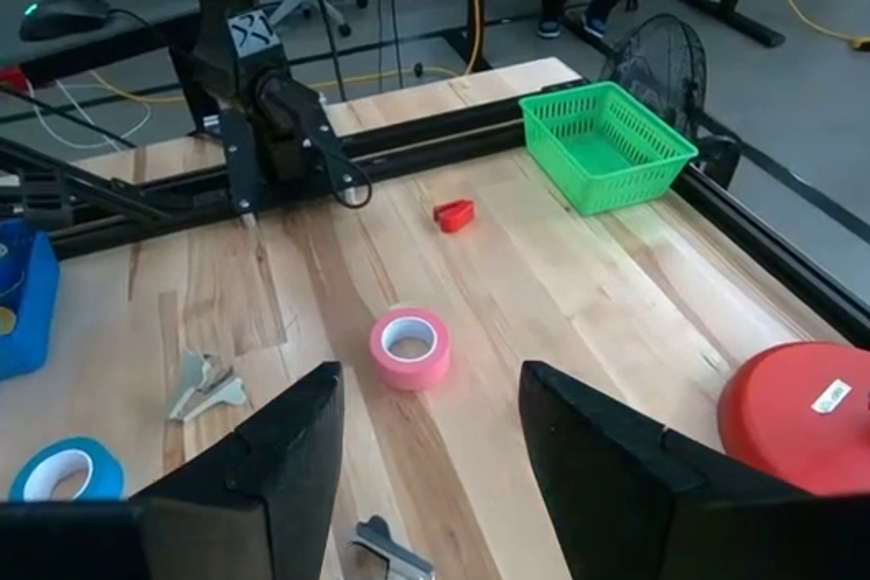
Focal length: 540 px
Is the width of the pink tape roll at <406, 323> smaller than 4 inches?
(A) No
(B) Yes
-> (B)
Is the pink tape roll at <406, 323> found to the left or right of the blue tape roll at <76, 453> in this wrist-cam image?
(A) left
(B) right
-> (B)
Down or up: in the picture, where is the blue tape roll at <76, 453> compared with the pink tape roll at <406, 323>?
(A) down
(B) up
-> (A)
